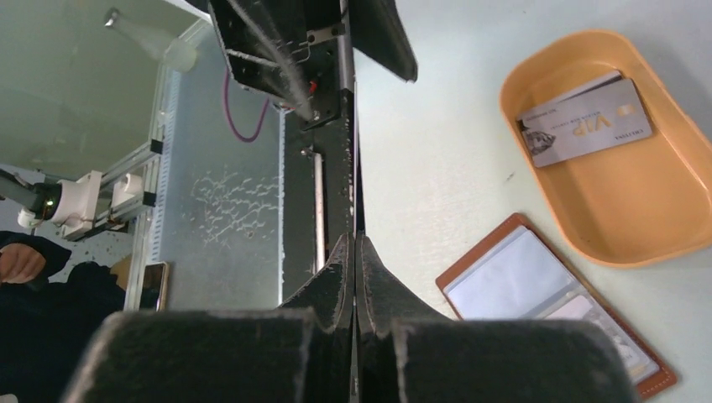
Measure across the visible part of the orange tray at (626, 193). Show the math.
Physical size ≈ 19.0 cm
Opposite edges: (561, 39), (670, 257)
Size in the image = √((670 - 561)² + (257 - 39)²) = 244 px
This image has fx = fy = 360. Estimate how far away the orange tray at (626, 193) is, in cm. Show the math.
Distance from the camera = focal length × physical size / size in the image = 360 × 19.0 / 244 = 28.0 cm
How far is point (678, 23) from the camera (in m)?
0.289
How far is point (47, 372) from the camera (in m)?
0.792
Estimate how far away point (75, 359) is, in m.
0.832
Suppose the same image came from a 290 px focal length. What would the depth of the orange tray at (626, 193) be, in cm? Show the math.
Distance from the camera = focal length × physical size / size in the image = 290 × 19.0 / 244 = 22.6 cm
